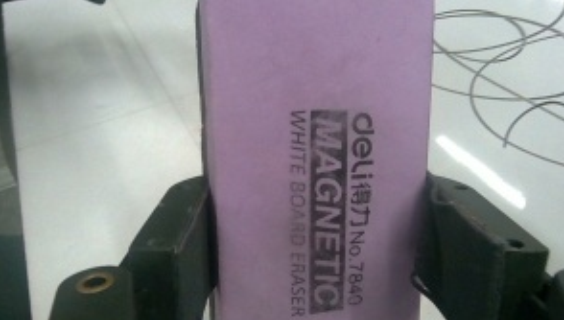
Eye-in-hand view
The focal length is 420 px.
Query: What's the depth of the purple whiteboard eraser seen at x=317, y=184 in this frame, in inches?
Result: 3.3 inches.
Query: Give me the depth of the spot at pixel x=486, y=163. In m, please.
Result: 0.187 meters.
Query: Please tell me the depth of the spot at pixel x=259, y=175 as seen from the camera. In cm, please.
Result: 8.4 centimeters.
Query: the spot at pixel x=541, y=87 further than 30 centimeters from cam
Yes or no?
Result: No.
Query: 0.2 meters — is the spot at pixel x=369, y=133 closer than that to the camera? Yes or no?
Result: Yes.
